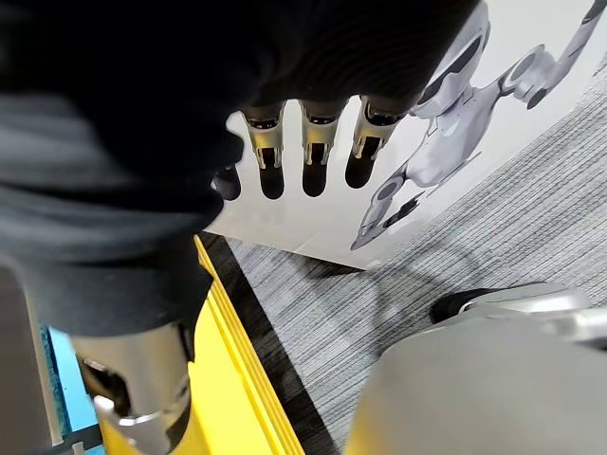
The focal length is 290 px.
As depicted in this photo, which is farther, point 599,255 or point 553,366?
point 599,255

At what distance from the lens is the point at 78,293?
0.179ft

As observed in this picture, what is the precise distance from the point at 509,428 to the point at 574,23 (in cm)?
32.2

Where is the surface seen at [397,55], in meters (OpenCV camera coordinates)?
(0.022, -0.039, 0.061)

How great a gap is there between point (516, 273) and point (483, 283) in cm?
5.4

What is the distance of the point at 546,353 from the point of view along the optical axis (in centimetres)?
12.1

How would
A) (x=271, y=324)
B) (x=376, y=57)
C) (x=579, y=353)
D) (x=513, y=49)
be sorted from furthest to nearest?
(x=271, y=324)
(x=513, y=49)
(x=579, y=353)
(x=376, y=57)

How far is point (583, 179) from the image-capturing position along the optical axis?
463 millimetres

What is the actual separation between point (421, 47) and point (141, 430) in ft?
0.38

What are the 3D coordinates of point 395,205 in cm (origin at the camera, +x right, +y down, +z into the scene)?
(13.9, -4.7, 39.7)

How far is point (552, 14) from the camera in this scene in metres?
0.21

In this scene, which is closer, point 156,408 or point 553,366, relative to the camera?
point 156,408

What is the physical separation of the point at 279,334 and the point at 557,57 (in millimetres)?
665

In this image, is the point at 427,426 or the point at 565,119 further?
the point at 565,119

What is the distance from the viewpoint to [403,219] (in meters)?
0.47

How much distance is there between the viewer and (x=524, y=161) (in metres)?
0.50

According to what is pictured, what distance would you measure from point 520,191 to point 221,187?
1.867ft

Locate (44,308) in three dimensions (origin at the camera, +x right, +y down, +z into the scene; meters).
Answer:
(-0.049, 0.014, 0.056)

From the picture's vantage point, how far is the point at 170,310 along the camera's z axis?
0.210 feet

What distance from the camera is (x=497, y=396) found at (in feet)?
0.36

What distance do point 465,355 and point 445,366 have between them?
1.0cm

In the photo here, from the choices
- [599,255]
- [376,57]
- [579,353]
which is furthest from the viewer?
[599,255]

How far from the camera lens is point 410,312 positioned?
563 mm
